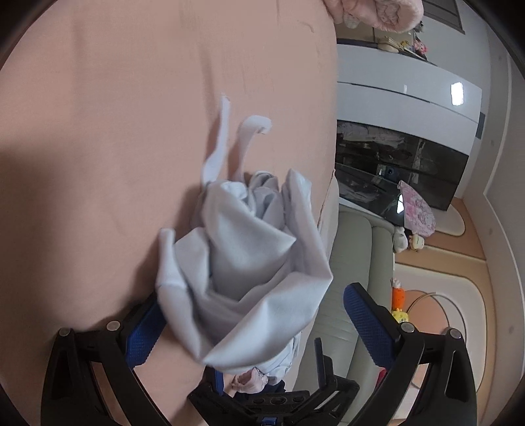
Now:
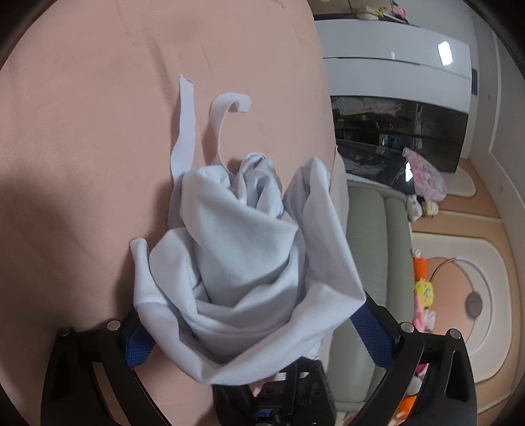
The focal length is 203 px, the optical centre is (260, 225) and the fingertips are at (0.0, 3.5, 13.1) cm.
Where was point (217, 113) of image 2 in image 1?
[244, 134]
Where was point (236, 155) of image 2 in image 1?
[249, 170]
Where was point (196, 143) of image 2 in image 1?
[223, 157]
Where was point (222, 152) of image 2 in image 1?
[243, 169]
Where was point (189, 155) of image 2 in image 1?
[217, 166]
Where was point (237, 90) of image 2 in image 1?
[262, 114]
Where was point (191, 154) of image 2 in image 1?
[219, 166]
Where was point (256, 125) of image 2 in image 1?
[271, 145]
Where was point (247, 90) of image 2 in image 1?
[270, 112]
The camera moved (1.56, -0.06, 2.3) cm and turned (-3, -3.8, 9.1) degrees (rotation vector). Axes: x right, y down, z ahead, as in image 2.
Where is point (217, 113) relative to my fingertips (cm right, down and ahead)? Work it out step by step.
Same point in image 1: (244, 134)
Lens distortion: too large to triangulate
Estimated depth ≈ 12.8 cm
Right of the camera ≈ -3.1 cm
Down from the camera ≈ -8.0 cm
From the fingertips = (right, down, depth) - fingertips = (-3.1, -8.0, 12.8) - (0.0, 3.5, 13.1) = (-3.1, -11.5, -0.3) cm
Would the fingertips close on that exact spot? no
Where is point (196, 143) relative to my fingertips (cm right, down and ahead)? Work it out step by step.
Same point in image 1: (223, 157)
Lens distortion: too large to triangulate
Estimated depth ≈ 12.0 cm
Right of the camera ≈ -4.2 cm
Down from the camera ≈ -5.4 cm
From the fingertips = (right, down, depth) - fingertips = (-4.2, -5.4, 12.0) - (0.0, 3.5, 13.1) = (-4.2, -8.9, -1.1) cm
Would the fingertips close on that exact spot? no
